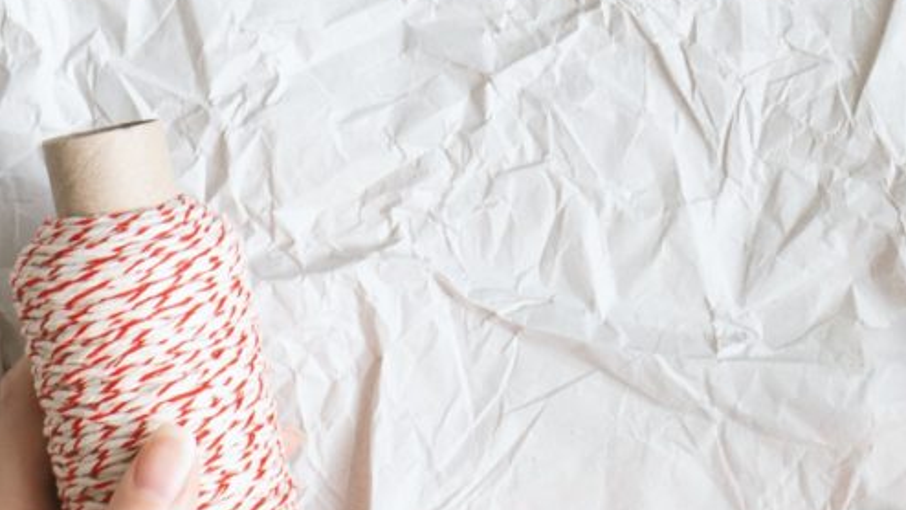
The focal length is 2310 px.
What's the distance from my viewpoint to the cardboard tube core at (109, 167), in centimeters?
64.6 cm
